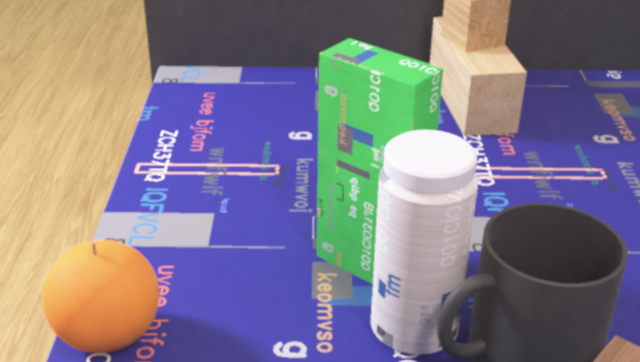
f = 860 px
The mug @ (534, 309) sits 53.9 cm from the camera.
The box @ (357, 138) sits 62.0 cm from the camera.
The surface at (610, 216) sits 76.2 cm from the camera.
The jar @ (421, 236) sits 55.0 cm from the camera.
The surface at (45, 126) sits 232.5 cm from the camera.
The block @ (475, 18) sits 86.7 cm from the camera.
